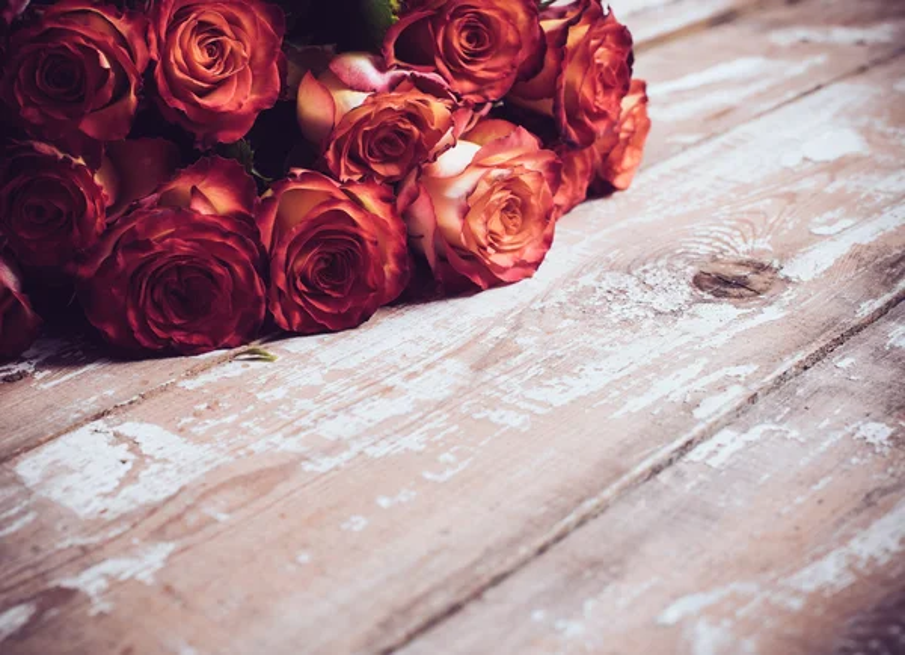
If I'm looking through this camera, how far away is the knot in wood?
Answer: Roughly 52.5 cm.
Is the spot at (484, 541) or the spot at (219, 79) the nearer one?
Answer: The spot at (484, 541).
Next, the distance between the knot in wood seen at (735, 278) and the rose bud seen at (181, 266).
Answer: Roughly 17.6 cm.
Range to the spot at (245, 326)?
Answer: Roughly 49.0 cm.
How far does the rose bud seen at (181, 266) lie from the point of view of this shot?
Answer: Roughly 47.7 cm.
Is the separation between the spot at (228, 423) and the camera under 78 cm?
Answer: Yes.
